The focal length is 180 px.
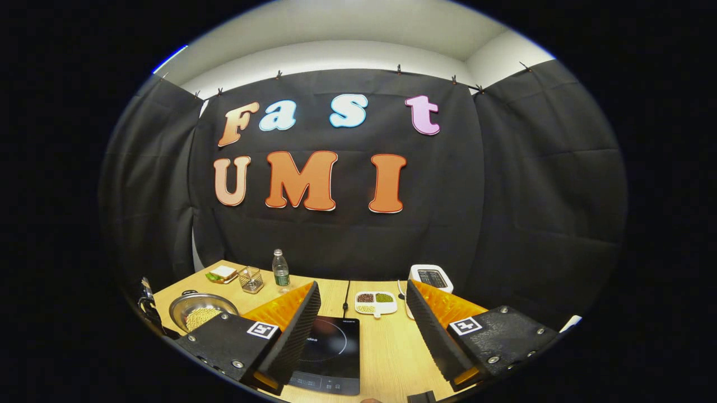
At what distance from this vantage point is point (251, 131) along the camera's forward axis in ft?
2.57

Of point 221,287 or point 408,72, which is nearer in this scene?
point 221,287

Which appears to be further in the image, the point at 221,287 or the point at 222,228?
the point at 222,228

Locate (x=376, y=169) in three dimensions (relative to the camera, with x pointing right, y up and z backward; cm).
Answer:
(7.6, 18.6, -80.0)

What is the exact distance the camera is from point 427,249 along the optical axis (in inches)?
32.22

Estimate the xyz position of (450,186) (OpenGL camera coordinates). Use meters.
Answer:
(0.445, 0.104, -0.797)

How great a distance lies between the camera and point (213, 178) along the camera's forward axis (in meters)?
0.80

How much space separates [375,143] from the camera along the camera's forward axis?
0.79 m

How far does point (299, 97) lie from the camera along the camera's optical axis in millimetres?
778

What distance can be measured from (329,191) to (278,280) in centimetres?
48.5

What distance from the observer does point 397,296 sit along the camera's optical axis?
2.025 feet

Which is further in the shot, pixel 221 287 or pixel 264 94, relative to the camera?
pixel 264 94

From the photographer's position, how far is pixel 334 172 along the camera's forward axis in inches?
31.60

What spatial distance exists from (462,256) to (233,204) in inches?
50.08

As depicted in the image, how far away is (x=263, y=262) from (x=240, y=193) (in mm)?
438

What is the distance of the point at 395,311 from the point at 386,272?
32.3 centimetres

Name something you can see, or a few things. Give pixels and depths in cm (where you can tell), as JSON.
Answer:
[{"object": "pot", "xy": [201, 310]}, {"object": "divided snack dish", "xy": [375, 302], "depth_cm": 56.7}, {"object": "cooktop", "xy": [330, 352]}]

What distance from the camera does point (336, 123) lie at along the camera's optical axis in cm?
79.0
